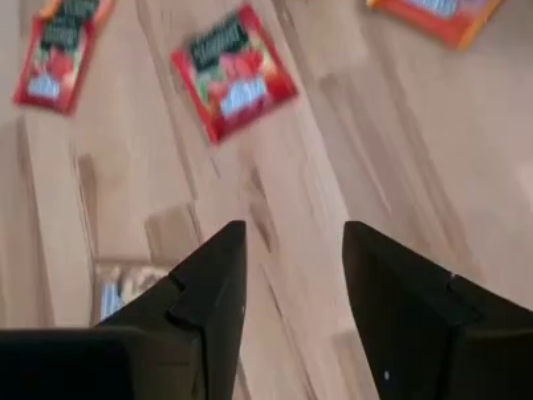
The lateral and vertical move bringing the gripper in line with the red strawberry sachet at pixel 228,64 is 3 centimeters to the left and 2 centimeters up.
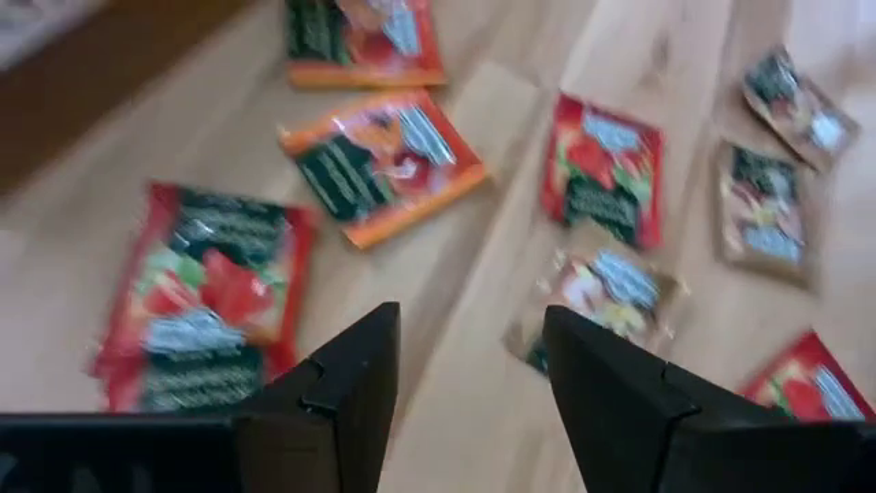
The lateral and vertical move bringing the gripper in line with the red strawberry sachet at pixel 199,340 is 10 centimeters to the left and 3 centimeters down.
